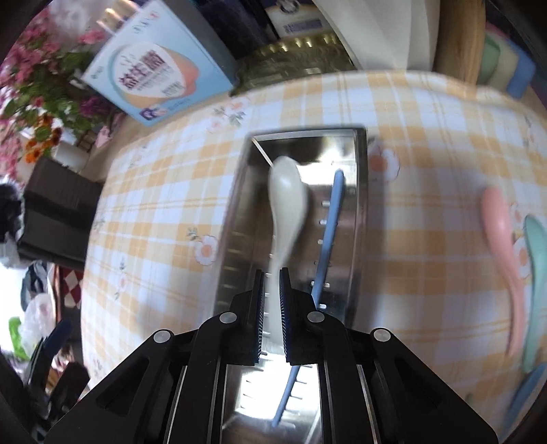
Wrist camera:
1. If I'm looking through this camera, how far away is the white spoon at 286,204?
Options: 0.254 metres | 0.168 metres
0.168 metres
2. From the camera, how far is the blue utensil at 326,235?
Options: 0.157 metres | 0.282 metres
0.157 metres
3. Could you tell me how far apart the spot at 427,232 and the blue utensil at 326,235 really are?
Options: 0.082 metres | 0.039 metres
0.082 metres
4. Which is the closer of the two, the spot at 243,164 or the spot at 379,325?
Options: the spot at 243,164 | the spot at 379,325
the spot at 379,325
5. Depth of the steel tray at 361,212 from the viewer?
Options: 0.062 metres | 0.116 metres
0.116 metres
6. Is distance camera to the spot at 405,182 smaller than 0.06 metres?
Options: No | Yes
No
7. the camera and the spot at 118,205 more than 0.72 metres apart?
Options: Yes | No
No
